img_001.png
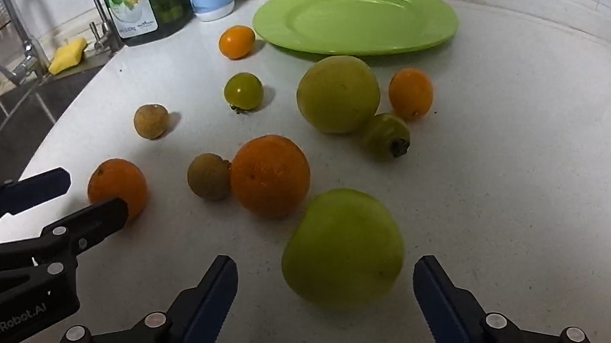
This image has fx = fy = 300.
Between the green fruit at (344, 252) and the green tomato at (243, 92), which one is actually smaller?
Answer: green tomato
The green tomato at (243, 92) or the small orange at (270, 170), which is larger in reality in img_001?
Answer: small orange
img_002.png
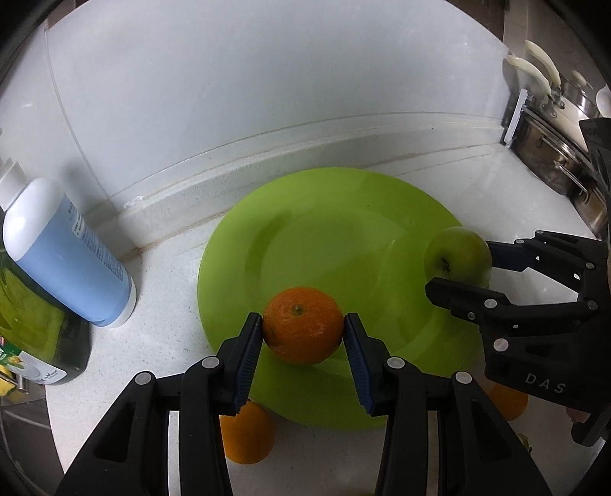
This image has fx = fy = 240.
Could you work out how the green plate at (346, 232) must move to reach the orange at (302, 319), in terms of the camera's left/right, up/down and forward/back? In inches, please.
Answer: left 1.4, down 1.9, back 3.6
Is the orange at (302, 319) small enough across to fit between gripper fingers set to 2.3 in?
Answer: Yes.
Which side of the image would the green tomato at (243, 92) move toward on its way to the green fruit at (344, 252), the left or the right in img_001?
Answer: right
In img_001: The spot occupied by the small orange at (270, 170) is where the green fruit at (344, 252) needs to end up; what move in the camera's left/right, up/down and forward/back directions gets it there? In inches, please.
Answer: left 1.2, up 1.1, forward 1.4
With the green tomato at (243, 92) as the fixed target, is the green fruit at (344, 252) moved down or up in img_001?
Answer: up
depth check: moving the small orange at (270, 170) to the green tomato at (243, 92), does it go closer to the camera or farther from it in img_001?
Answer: farther
